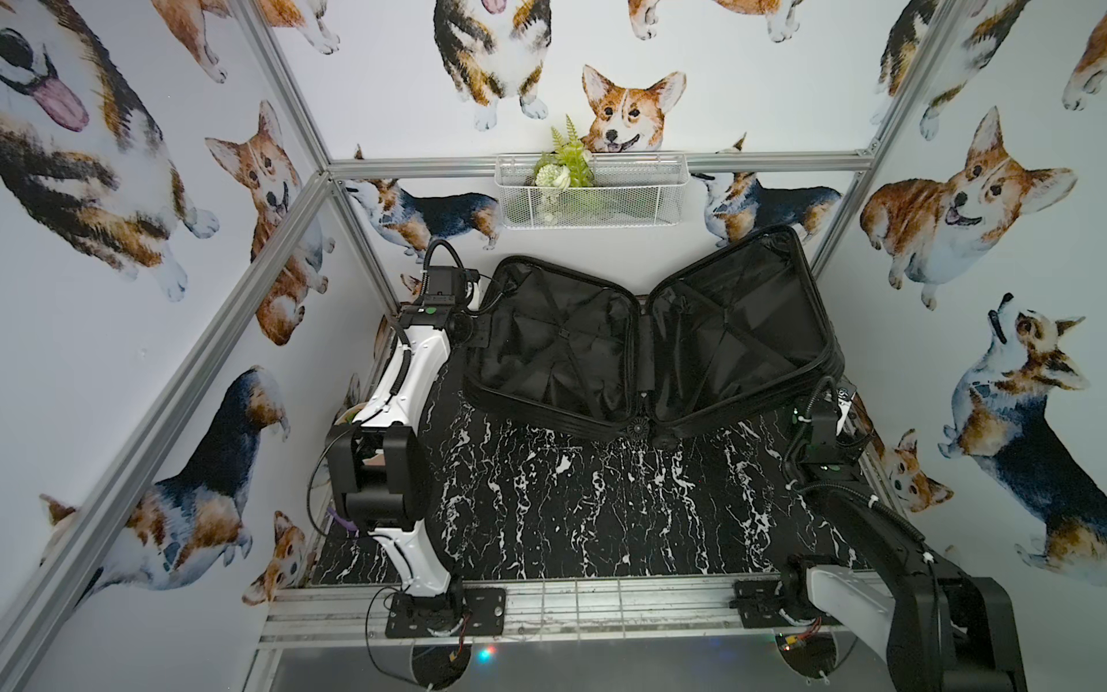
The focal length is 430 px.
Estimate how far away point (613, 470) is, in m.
0.92
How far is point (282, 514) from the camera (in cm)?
79.4
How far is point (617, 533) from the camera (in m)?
0.84
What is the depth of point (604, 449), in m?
0.95
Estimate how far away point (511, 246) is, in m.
1.16
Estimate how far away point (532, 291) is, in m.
1.13
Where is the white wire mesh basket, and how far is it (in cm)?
(529, 199), 87.6 cm
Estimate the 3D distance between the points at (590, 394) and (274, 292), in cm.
65.8
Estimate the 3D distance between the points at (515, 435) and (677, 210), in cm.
62.8
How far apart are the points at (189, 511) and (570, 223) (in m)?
0.79
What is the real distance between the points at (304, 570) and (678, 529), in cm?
73.9
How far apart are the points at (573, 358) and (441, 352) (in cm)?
37.4
